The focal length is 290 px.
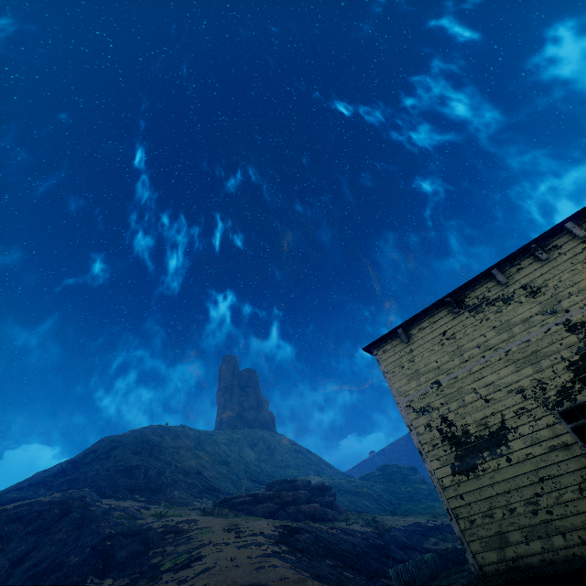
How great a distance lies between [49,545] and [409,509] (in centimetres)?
4411

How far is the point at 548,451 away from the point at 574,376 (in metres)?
1.78

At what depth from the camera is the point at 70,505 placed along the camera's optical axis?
22.8m

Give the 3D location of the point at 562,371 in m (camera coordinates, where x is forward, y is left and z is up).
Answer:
(6.85, -6.31, -1.83)

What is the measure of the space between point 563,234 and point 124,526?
29321mm

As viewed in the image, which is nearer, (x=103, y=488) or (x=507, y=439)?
(x=507, y=439)

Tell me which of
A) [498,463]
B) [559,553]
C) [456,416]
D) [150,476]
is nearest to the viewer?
[559,553]

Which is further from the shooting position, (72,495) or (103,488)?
(103,488)

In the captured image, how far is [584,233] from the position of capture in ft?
24.6

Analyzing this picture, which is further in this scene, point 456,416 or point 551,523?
point 456,416

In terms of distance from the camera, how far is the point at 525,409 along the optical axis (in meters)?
7.03

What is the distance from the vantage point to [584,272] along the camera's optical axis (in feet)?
23.9

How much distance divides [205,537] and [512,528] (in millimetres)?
17791

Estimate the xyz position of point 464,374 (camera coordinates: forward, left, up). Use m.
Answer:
(8.19, -4.80, -2.29)

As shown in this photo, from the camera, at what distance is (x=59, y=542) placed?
1984 cm

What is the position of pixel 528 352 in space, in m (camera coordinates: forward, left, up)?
(7.41, -5.97, -1.49)

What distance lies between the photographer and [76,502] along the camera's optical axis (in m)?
23.3

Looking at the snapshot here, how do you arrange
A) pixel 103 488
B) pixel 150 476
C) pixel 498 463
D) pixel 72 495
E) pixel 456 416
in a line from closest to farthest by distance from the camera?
1. pixel 498 463
2. pixel 456 416
3. pixel 72 495
4. pixel 103 488
5. pixel 150 476

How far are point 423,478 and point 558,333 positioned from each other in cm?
6849

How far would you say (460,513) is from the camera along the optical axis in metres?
7.11

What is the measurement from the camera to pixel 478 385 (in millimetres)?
7879

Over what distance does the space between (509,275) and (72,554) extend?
2792 cm

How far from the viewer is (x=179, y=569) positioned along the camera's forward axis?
575 inches
